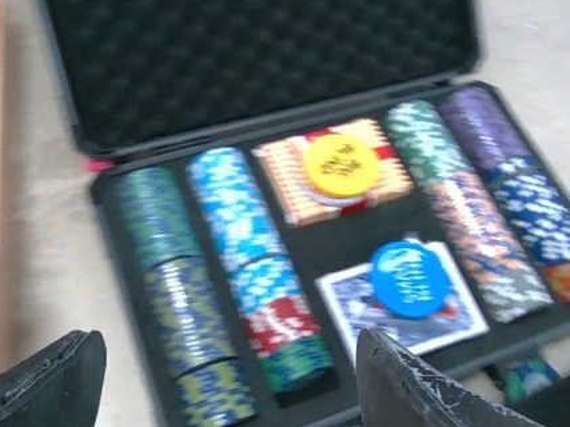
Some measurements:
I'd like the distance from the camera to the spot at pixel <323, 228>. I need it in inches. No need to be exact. ~15 inches.
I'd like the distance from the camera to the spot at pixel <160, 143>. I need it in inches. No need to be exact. ~16 inches.
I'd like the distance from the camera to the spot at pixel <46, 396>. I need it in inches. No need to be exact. ~4 inches.
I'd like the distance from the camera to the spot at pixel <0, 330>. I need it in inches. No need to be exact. ~14 inches.
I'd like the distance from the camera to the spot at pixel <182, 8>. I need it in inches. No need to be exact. ~16 inches.
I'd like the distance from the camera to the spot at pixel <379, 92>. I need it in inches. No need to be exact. ~18 inches.
